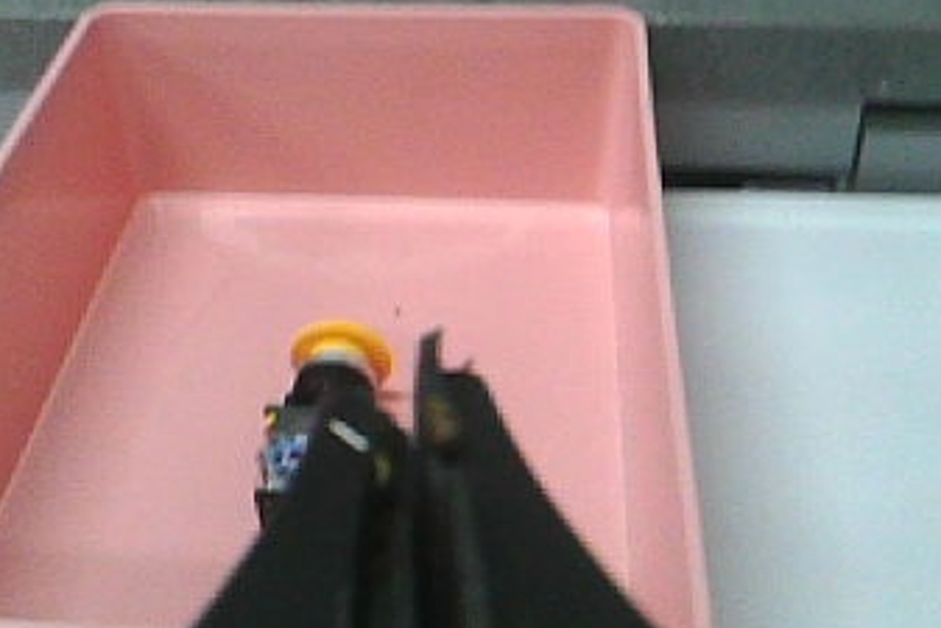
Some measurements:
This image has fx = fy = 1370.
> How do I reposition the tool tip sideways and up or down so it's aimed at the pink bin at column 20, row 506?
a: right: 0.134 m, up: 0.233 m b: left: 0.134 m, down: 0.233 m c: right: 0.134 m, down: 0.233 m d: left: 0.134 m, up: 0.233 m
b
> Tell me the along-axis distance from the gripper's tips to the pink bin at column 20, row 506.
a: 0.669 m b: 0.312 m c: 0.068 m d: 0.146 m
b
